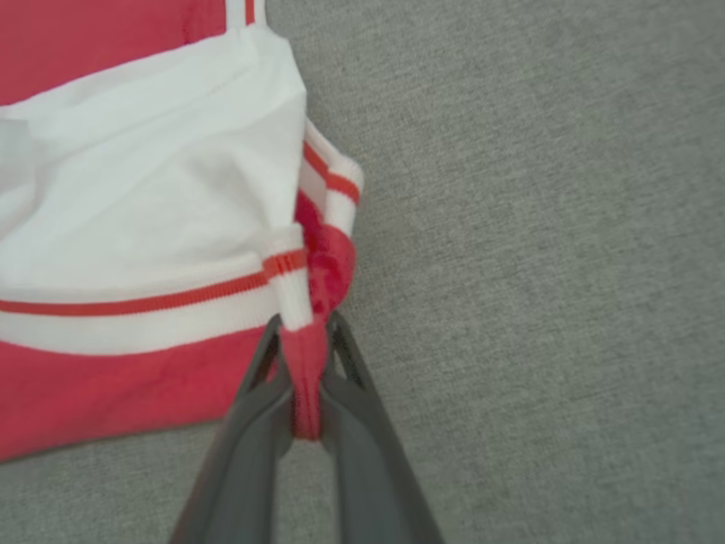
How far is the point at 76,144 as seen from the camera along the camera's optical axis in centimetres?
13.7

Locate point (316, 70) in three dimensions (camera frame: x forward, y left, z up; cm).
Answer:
(15.8, 1.6, 7.2)

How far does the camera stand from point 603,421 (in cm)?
11.8

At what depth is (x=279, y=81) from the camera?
5.48 inches

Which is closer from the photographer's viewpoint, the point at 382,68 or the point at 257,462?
the point at 257,462

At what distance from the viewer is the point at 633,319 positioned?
0.12 meters

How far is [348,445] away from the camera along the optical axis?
0.07m

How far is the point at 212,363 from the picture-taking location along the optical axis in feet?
0.38

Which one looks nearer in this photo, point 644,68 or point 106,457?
point 106,457

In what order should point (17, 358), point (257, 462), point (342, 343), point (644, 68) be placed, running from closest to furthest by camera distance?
point (257, 462) → point (342, 343) → point (17, 358) → point (644, 68)

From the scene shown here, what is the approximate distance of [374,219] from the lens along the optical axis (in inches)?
5.41

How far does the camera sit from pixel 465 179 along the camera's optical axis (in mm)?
139

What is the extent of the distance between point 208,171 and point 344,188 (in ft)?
0.12

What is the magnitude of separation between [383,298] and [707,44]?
125 millimetres

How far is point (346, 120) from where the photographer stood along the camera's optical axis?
150mm

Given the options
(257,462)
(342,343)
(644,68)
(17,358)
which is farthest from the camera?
(644,68)

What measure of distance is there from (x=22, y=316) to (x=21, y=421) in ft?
0.10

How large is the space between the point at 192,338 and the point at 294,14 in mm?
130

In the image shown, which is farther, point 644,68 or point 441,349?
point 644,68

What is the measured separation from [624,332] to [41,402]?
162mm

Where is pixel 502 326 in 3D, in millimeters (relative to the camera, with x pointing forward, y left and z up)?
(126, -37, -15)

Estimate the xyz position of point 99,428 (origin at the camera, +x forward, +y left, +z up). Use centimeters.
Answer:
(11.9, 7.8, -4.7)

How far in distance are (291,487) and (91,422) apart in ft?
0.20
